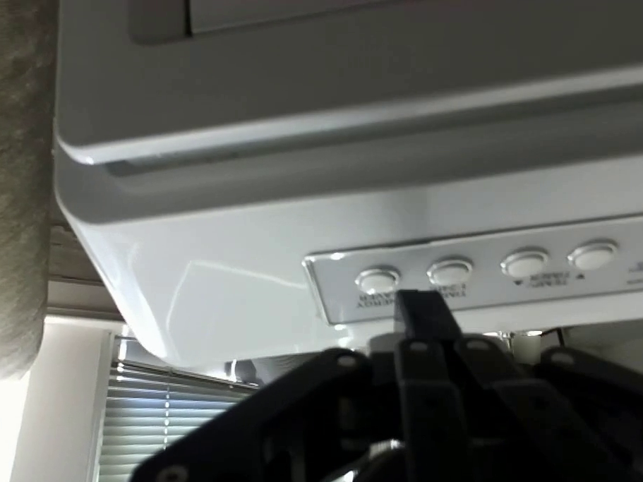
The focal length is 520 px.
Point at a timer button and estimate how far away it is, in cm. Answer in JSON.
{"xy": [449, 271], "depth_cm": 18.1}
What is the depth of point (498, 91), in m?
0.135
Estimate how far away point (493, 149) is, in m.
0.149
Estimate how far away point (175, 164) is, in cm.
16.1
